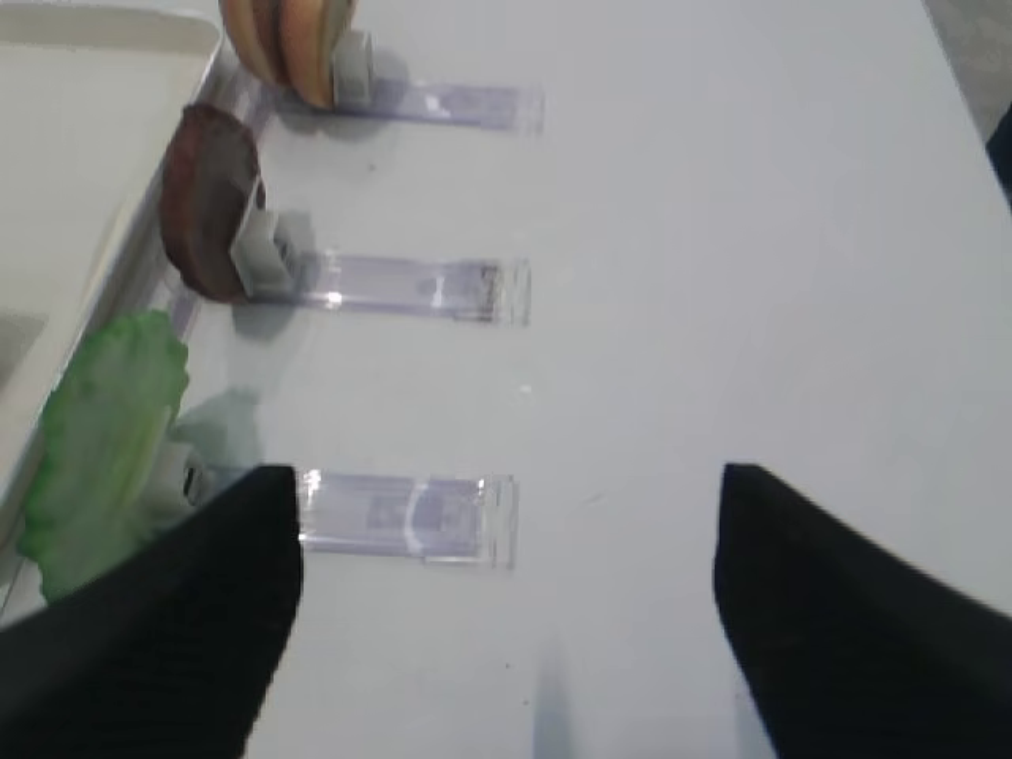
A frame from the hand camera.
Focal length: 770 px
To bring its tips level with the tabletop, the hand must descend 19.5 cm.
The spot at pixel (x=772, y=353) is 0.0 cm above the tabletop.
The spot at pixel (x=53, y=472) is 9.3 cm above the tabletop.
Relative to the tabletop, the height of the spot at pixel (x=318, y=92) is 3.2 cm.
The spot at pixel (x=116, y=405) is 7.5 cm above the tabletop.
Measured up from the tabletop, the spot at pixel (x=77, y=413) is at 9.4 cm.
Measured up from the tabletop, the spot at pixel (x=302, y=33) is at 6.8 cm.
